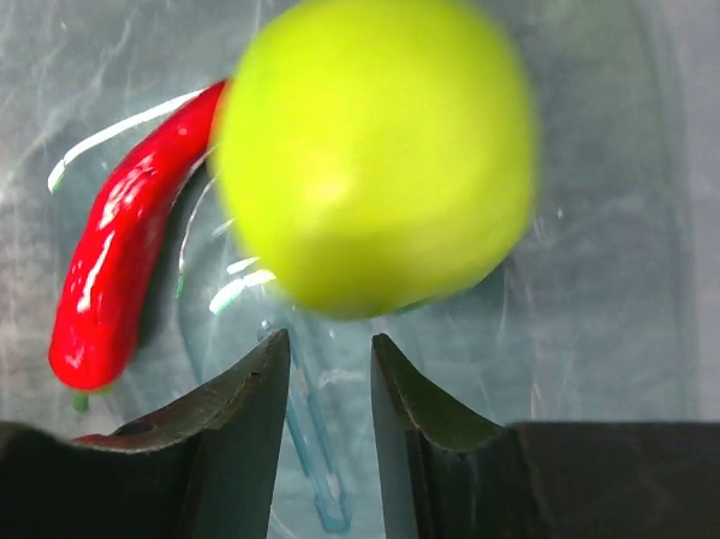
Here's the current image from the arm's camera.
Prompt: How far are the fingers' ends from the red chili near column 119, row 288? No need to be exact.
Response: 80 millimetres.

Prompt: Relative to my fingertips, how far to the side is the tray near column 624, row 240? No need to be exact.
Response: 101 millimetres to the right.

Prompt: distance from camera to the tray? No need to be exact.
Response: 160 millimetres.

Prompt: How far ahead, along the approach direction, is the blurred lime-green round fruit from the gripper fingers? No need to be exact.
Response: 12 millimetres.

